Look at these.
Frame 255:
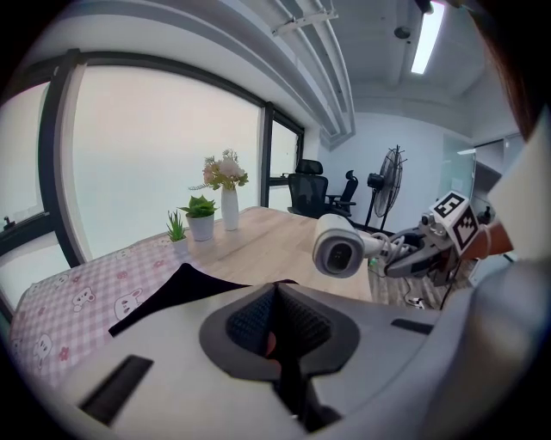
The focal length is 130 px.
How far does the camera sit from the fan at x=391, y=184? From where the picture was taken, the fan at x=391, y=184 is about 170.2 centimetres away.
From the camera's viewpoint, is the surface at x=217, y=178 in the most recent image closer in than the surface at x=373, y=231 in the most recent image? Yes
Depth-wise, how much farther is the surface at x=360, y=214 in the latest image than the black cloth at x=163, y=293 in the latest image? The surface at x=360, y=214 in the latest image is farther from the camera than the black cloth at x=163, y=293 in the latest image by 226.3 centimetres.
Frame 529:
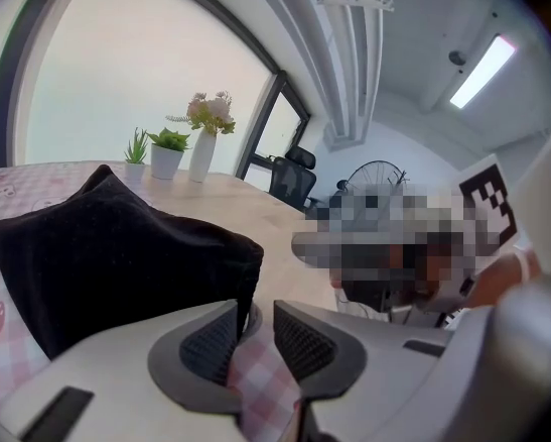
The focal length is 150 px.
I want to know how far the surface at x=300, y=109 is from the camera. In camera coordinates, the surface at x=300, y=109 has a depth of 169.4 centimetres.
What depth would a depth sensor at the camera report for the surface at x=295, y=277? The camera is separated from the surface at x=295, y=277 by 27.5 centimetres.
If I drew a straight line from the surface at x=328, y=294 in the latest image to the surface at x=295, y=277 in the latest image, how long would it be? As the crow flies, the surface at x=328, y=294 in the latest image to the surface at x=295, y=277 in the latest image is 7.6 centimetres.
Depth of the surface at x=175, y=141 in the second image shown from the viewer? The depth of the surface at x=175, y=141 in the second image shown is 35.8 centimetres.
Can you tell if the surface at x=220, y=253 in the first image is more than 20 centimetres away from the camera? Yes
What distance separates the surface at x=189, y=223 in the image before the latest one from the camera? Along the camera's viewing axis, the surface at x=189, y=223 in the image before the latest one is 41.6 centimetres out.
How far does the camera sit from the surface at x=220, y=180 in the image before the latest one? The camera's distance to the surface at x=220, y=180 in the image before the latest one comes out to 46.6 centimetres.
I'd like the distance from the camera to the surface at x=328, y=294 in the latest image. The surface at x=328, y=294 in the latest image has a depth from the camera of 27.5 centimetres.
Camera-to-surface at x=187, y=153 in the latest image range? In camera coordinates, the surface at x=187, y=153 in the latest image has a depth of 93.9 centimetres.
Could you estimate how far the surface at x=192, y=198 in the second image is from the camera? The camera depth at the surface at x=192, y=198 in the second image is 37.3 centimetres.
